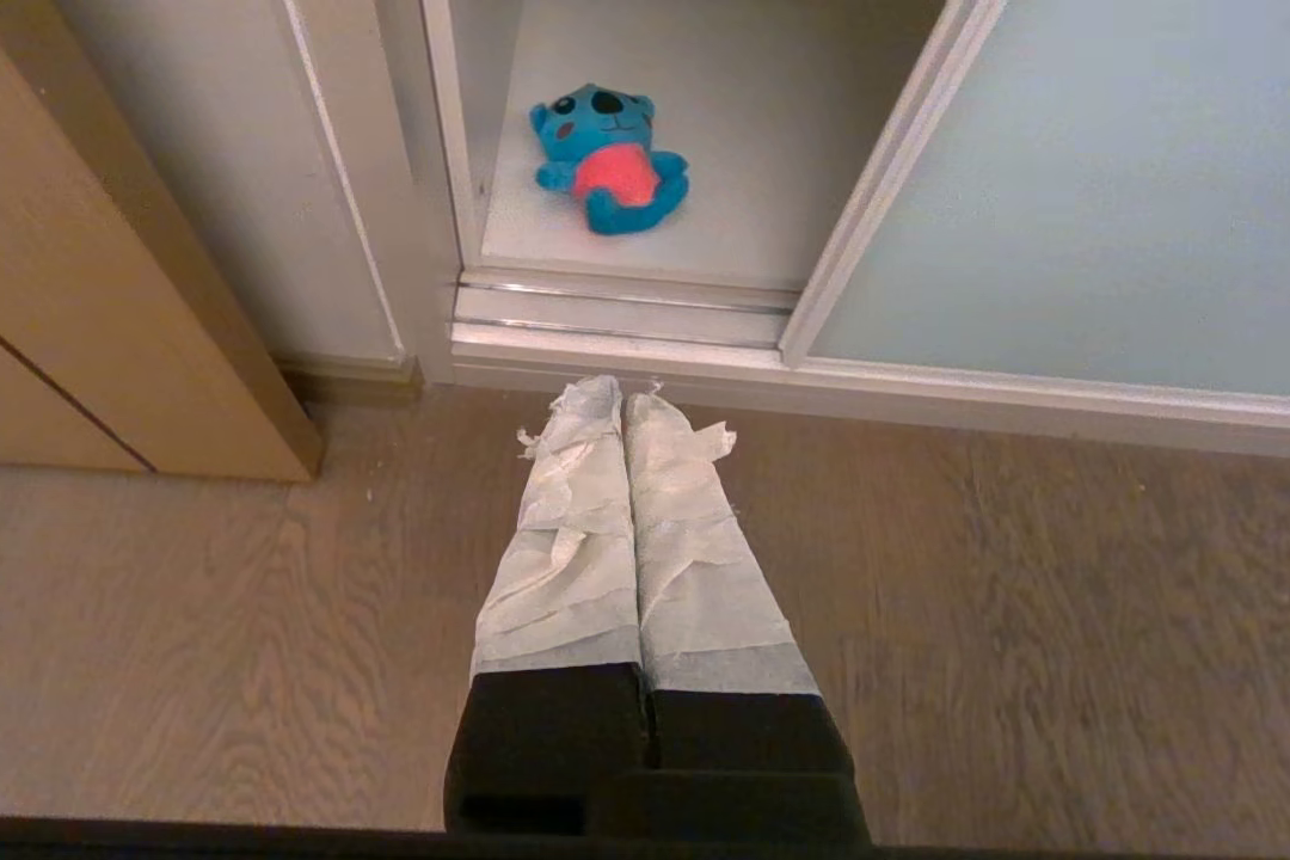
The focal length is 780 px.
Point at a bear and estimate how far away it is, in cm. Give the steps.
Location: (613, 155)
Opposite edges: (567, 95), (645, 229)
Size in pixels = sqrt((645 - 567)^2 + (229 - 95)^2) = 155 px
Physical size ≈ 16.2 cm
Depth = focal length * physical size / size in pixels = 780 * 16.2 / 155 = 81.5 cm
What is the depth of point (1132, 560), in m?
0.747
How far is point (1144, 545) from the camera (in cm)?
75.4
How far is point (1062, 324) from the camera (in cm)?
67.5
